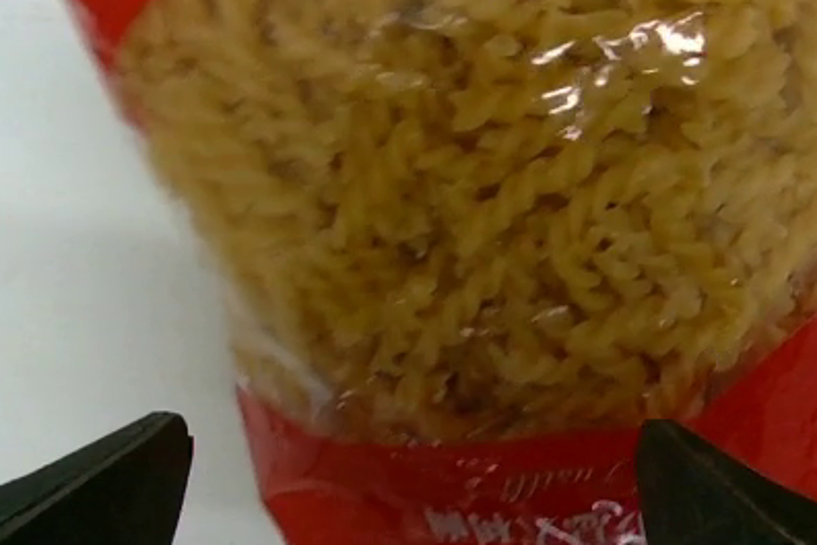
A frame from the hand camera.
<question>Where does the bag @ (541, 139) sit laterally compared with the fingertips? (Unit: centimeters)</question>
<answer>Right by 2.3 cm</answer>
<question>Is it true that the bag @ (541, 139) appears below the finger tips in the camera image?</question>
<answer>No</answer>
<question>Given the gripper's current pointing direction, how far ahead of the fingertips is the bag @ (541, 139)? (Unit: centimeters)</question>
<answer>3.0 cm</answer>
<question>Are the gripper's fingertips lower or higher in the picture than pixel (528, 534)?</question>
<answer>Higher</answer>
